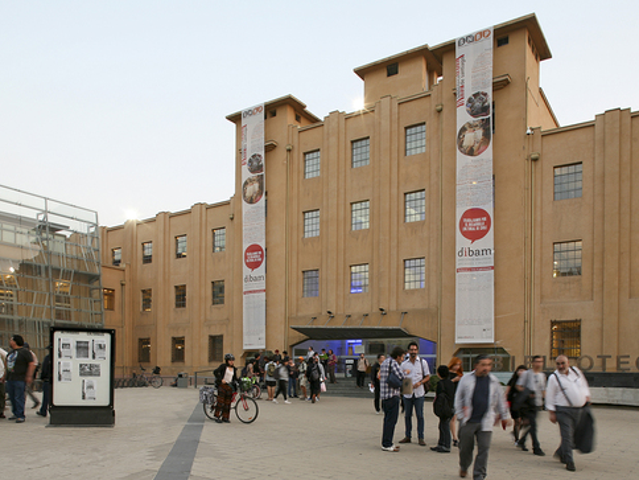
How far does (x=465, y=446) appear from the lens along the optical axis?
7.49 meters

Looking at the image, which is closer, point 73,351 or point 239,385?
point 73,351

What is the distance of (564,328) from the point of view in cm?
2468

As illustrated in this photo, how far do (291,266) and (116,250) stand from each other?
17277 millimetres

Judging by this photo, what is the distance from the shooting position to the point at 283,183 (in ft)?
112

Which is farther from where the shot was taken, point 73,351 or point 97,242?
point 97,242

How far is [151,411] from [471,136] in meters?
18.4

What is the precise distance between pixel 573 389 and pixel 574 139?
1948 centimetres

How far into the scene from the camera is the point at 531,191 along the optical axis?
25.9m

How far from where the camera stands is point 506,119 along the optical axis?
2686 cm

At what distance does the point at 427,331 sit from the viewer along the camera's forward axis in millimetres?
27743

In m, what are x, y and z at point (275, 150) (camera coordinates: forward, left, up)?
(34.72, 2.66, 5.40)

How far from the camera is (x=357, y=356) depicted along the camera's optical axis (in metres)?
30.1

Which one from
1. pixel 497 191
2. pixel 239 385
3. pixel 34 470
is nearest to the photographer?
pixel 34 470

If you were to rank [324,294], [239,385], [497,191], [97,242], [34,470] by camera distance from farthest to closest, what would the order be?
1. [97,242]
2. [324,294]
3. [497,191]
4. [239,385]
5. [34,470]

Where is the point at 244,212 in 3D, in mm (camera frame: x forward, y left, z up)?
(34469, 4455, 1654)

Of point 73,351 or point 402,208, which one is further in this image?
point 402,208

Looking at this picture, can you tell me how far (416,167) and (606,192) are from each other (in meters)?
8.97

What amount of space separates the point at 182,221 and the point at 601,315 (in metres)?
26.9

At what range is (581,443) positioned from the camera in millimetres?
8434

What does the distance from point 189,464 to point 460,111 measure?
74.4 feet

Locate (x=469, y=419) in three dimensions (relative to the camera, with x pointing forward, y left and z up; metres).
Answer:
(7.50, -1.97, -2.36)

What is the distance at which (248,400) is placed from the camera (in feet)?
46.5
